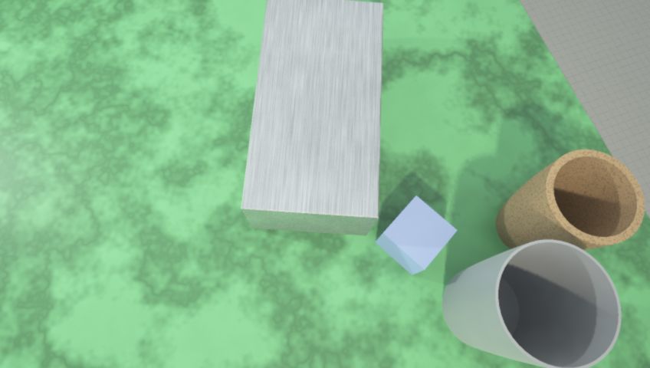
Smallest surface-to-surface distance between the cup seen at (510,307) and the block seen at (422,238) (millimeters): 22
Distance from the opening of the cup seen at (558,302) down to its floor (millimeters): 100
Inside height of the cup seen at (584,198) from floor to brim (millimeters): 83
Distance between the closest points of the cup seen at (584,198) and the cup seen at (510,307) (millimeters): 11
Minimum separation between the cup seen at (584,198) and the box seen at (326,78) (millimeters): 94
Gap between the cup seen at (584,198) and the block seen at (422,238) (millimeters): 39
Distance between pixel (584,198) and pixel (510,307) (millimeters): 93
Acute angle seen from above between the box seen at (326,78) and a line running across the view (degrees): 87
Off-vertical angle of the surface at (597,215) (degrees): 4
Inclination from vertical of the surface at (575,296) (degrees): 1
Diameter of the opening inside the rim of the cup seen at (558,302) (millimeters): 62
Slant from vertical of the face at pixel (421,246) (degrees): 90
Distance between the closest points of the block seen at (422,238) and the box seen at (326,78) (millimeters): 8
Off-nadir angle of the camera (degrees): 18
